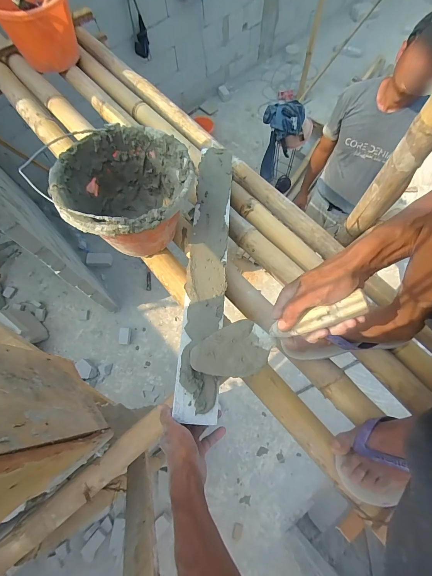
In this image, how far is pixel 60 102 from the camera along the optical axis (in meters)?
0.857

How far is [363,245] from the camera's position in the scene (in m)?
0.334

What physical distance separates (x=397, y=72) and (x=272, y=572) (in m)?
2.782

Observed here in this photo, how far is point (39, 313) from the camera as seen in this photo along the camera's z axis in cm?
246.0

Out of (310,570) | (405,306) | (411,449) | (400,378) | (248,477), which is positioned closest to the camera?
(411,449)

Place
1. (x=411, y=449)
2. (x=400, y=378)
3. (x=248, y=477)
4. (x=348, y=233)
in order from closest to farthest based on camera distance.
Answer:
(x=411, y=449) → (x=400, y=378) → (x=348, y=233) → (x=248, y=477)

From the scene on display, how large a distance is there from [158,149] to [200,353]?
1.365 feet

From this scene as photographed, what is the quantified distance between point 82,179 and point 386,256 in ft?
1.862

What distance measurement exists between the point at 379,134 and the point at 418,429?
4.385ft

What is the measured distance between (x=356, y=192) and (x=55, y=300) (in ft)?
8.168

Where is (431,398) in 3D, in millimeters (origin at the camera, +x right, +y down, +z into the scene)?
(404, 209, 511)

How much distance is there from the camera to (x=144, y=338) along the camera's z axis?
7.703 ft

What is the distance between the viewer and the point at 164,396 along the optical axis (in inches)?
83.88

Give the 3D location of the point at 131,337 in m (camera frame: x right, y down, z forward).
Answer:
(-0.719, 0.429, 2.351)

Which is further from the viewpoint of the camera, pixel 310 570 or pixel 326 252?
pixel 310 570

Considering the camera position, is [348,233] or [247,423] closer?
[348,233]

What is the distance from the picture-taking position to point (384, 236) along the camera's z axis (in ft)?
1.095

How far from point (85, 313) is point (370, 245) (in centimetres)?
255.8

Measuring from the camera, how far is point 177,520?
0.313 metres

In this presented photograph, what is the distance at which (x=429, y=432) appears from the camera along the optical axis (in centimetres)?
32.5

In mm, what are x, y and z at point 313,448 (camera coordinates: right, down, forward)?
(179, 297, 494)

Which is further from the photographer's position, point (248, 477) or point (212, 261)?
point (248, 477)

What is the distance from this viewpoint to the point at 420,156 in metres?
0.533
